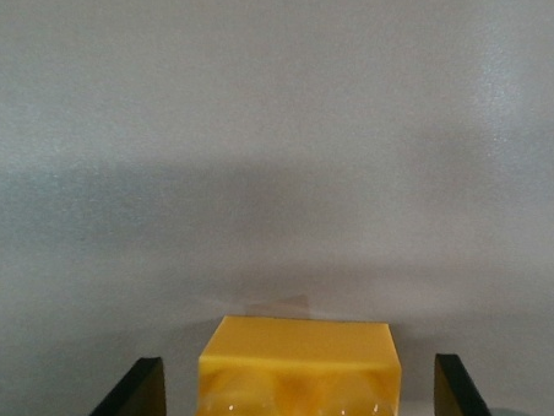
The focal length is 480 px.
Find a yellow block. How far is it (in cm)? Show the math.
Location: (291, 387)
Opposite edges: (199, 395), (398, 402)
Apparent size = sqrt((398 - 199)**2 + (402 - 395)**2) = 199 px
Physical size ~ 6.1 cm
Depth = focal length * physical size / apparent size = 480 * 6.1 / 199 = 14.7 cm
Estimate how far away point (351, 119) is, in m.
0.175
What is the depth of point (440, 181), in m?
0.178
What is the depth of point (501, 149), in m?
0.177
